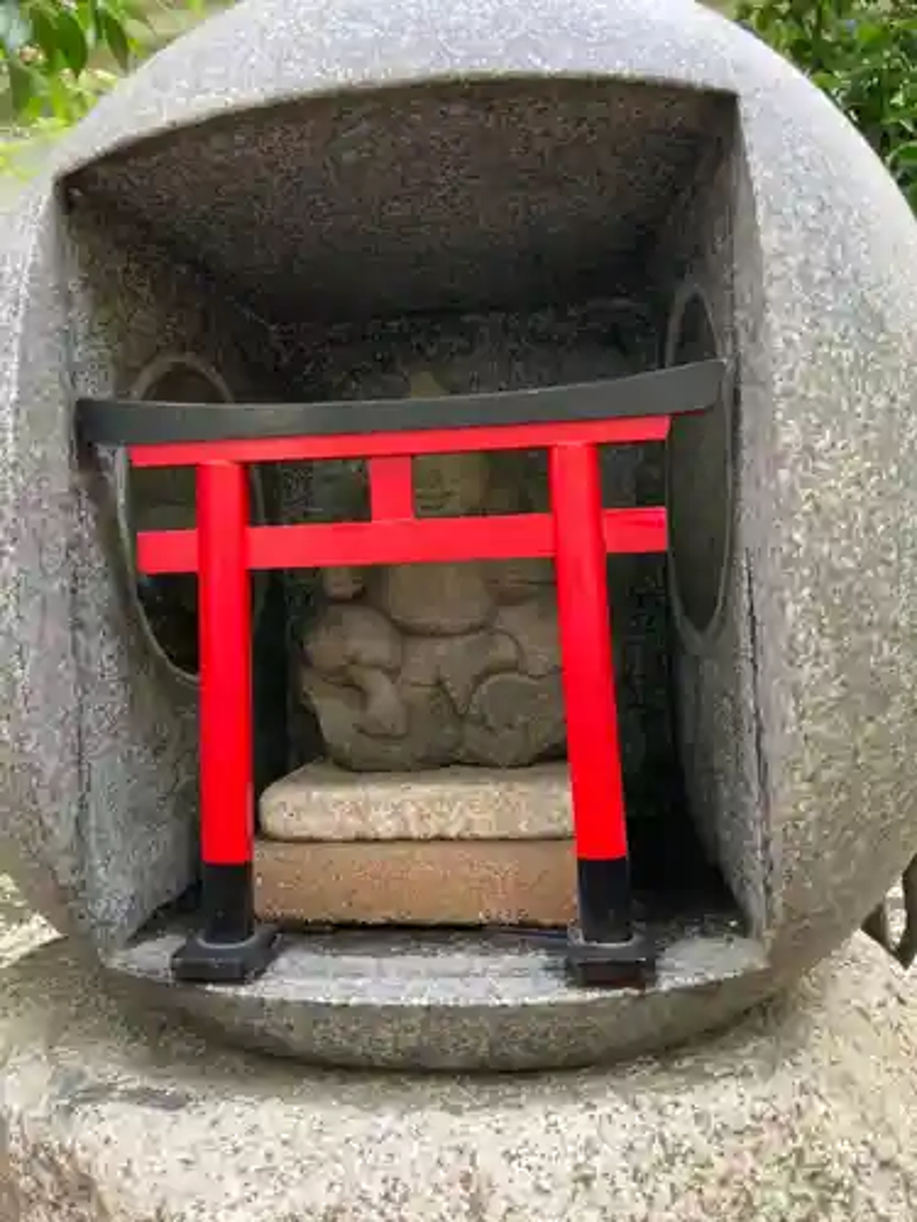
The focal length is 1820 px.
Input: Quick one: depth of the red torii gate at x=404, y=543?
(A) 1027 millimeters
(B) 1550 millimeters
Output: (A) 1027 millimeters
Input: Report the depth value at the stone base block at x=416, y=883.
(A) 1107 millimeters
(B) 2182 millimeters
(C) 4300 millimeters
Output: (A) 1107 millimeters
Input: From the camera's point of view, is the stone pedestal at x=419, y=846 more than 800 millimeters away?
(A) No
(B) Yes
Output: (B) Yes
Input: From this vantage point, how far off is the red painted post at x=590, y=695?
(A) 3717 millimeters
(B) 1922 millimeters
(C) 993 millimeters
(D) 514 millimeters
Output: (C) 993 millimeters
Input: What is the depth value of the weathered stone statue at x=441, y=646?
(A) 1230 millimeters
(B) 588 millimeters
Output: (A) 1230 millimeters
